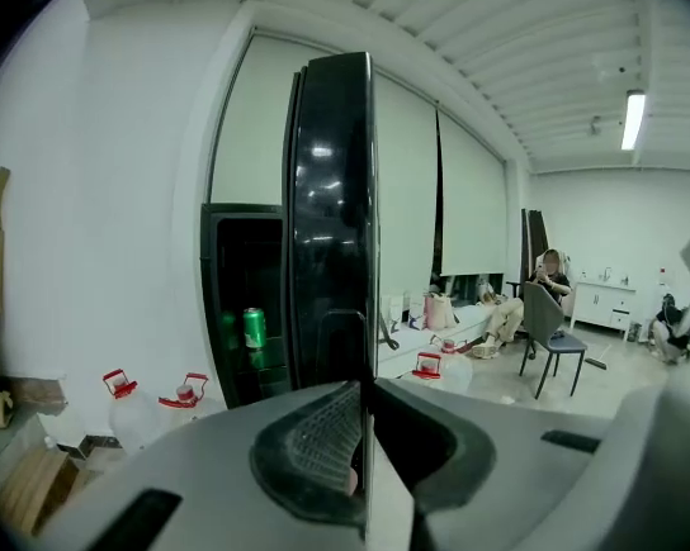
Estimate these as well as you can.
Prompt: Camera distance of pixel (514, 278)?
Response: About 2447 mm.

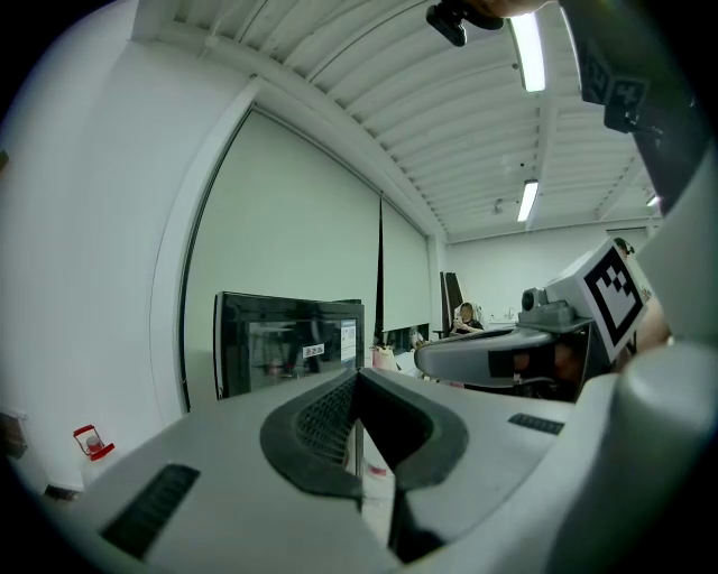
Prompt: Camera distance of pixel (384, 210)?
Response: About 2236 mm.

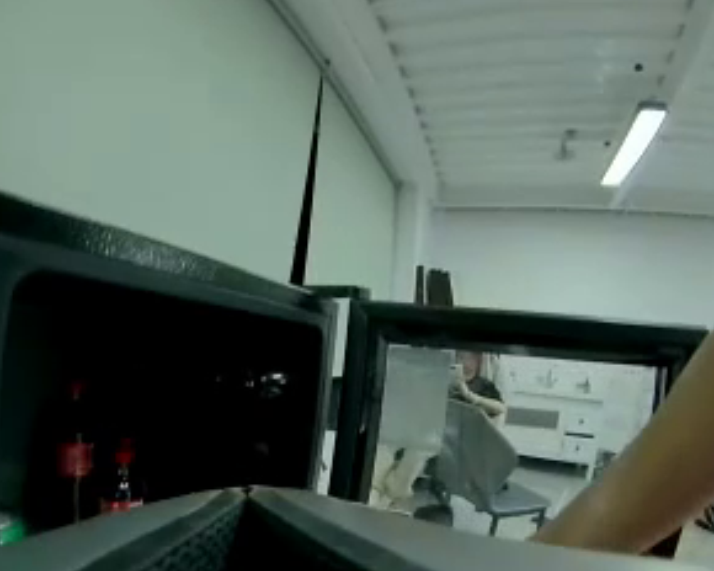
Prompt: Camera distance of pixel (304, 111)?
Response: About 1932 mm.

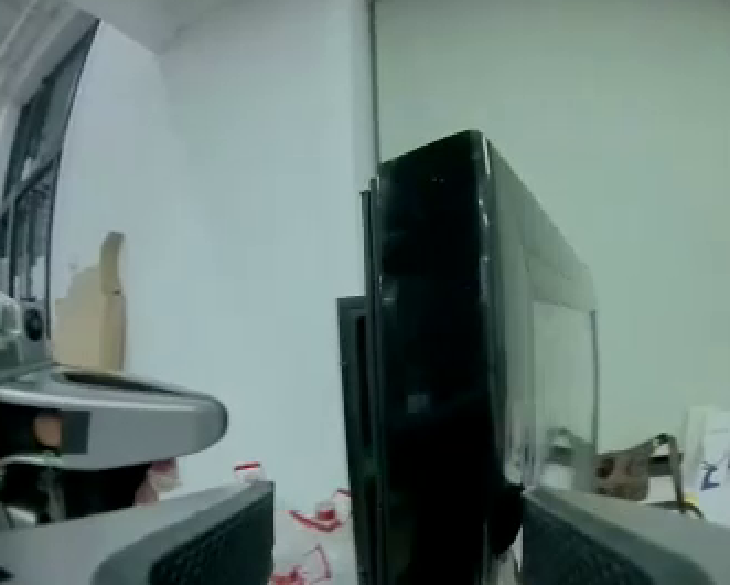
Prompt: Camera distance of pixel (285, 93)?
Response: About 1272 mm.

